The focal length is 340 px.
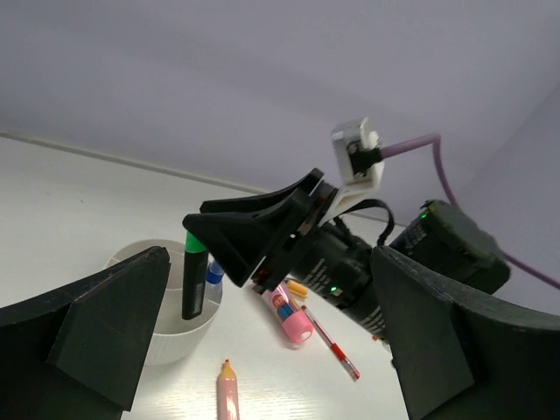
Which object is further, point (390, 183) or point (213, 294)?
point (390, 183)

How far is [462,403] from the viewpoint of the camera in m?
0.078

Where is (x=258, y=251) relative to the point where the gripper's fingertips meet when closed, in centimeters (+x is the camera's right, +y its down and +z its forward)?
(-1.3, 1.3, 12.4)

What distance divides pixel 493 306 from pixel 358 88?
2.451 feet

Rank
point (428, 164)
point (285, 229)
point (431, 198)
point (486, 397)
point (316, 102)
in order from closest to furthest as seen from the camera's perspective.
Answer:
point (486, 397), point (285, 229), point (316, 102), point (428, 164), point (431, 198)

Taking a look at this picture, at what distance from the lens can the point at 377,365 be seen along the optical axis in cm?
58.5

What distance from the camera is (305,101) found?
2.456ft

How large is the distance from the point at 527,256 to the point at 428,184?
0.307 m

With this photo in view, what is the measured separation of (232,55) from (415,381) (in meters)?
0.672

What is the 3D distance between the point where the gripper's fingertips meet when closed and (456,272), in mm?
150

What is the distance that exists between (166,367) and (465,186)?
95.9 cm

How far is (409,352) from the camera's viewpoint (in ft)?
0.357

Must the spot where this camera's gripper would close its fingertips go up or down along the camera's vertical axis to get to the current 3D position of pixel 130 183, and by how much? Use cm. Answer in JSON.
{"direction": "up", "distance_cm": 7.8}

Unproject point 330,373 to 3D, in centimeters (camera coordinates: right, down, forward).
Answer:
(7.5, 24.8, 53.5)

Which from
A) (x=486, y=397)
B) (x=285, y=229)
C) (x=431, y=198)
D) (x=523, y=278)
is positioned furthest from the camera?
(x=431, y=198)

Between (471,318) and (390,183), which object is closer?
(471,318)

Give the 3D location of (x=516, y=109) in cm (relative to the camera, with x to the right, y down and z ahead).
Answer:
(60.7, -27.3, 87.8)

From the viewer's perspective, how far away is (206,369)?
0.457 m

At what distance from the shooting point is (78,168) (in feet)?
2.100

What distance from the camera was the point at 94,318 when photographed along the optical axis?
0.094 metres

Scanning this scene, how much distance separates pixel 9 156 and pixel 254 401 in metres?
0.578

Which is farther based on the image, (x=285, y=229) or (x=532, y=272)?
(x=532, y=272)

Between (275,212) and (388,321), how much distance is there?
135 mm

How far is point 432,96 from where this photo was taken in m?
0.806

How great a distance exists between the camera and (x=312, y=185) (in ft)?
0.932

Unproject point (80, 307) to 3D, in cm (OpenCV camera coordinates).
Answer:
(-5.2, 2.4, 8.7)

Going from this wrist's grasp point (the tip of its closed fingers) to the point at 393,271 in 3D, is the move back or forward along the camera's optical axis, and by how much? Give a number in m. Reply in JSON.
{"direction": "back", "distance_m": 0.025}
